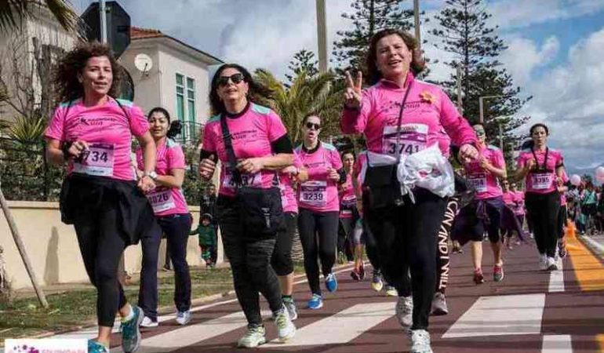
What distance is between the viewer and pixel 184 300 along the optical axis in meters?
8.43

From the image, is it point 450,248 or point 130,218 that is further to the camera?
point 450,248

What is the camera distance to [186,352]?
637 centimetres

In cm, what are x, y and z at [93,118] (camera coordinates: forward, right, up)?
(583, -137, 38)

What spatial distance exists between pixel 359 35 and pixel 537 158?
39.2 meters

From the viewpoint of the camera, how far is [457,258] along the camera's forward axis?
18.4 metres

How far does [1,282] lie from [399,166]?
20.1ft

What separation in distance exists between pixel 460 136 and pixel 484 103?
6195 centimetres

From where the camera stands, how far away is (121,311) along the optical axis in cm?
606

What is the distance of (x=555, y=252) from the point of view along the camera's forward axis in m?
12.6

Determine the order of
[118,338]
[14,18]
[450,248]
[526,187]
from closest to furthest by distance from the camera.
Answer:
[118,338] < [14,18] < [526,187] < [450,248]

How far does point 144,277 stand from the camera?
7961mm

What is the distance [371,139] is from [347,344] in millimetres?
1565

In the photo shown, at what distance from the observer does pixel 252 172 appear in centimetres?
606

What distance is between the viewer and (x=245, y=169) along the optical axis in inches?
236

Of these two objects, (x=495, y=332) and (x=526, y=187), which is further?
(x=526, y=187)

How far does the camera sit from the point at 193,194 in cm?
2098

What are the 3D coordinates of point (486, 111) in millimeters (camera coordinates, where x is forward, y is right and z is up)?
(67812, 14105, 4941)

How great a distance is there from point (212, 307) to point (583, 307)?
13.9 feet

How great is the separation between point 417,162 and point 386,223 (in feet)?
1.44

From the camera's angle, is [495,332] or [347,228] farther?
[347,228]

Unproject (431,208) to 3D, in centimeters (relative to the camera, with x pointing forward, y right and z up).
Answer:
(542, 79, -19)

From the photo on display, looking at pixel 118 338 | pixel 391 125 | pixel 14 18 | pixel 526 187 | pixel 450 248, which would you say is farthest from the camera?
pixel 450 248
